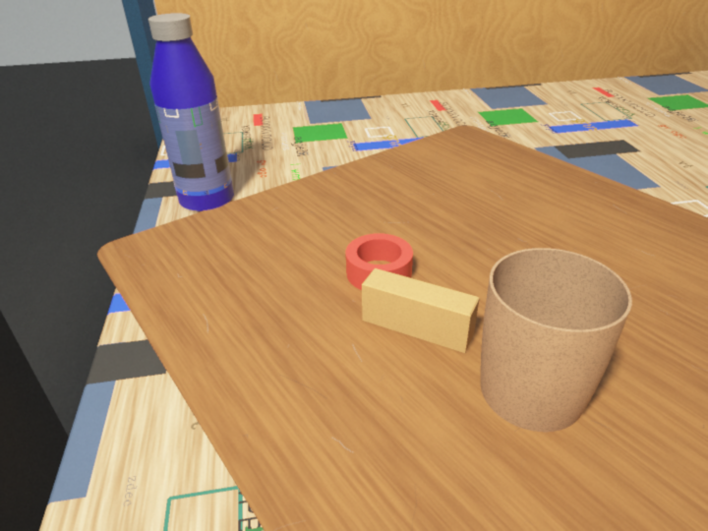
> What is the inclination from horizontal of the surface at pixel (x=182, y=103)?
90 degrees
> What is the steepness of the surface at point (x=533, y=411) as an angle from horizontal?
85 degrees
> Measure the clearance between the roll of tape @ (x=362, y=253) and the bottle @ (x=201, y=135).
14.6cm
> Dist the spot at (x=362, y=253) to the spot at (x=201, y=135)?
16.7cm
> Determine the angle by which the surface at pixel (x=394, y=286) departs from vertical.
89 degrees
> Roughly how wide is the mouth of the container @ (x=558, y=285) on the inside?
6.2cm
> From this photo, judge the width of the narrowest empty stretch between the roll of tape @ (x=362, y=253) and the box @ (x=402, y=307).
1.2cm
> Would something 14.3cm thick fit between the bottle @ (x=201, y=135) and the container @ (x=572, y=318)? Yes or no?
Yes
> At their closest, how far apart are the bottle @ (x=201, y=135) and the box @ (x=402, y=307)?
19.1cm
